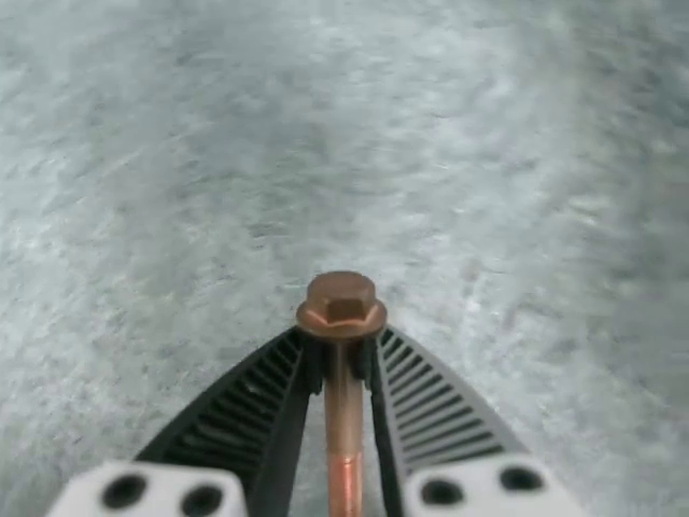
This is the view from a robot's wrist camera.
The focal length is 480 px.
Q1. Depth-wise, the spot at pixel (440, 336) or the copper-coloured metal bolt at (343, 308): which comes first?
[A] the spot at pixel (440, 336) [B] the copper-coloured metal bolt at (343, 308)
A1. B

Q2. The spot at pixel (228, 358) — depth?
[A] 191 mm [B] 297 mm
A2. A

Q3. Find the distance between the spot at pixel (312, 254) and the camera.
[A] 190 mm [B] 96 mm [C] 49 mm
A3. A

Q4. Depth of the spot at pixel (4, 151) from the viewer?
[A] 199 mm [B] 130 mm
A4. A

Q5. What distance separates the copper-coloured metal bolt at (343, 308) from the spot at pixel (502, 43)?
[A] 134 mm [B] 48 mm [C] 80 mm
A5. A

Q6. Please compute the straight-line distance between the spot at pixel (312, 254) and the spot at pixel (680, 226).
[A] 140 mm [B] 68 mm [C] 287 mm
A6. A

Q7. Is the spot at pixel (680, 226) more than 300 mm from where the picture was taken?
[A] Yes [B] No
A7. B

